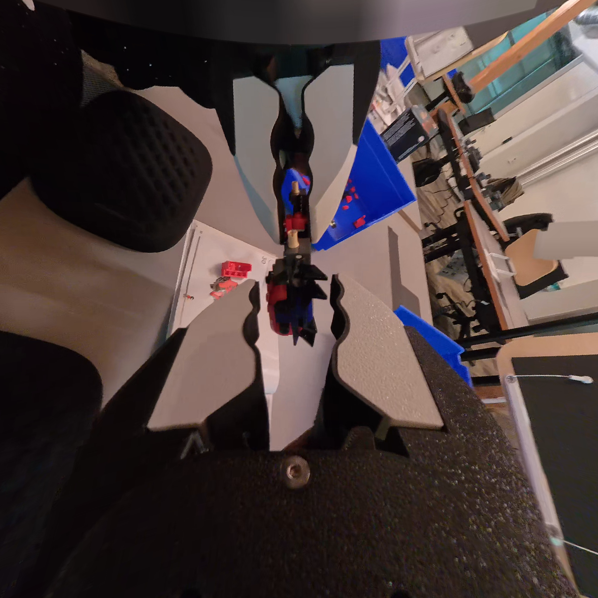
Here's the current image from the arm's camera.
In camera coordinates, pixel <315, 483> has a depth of 4.8 cm.
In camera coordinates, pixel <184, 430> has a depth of 6.1 cm.
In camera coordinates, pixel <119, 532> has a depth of 4.2 cm.
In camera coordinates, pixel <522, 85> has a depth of 467.0 cm.
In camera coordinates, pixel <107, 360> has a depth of 20.9 cm.
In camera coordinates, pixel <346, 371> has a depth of 7.5 cm.
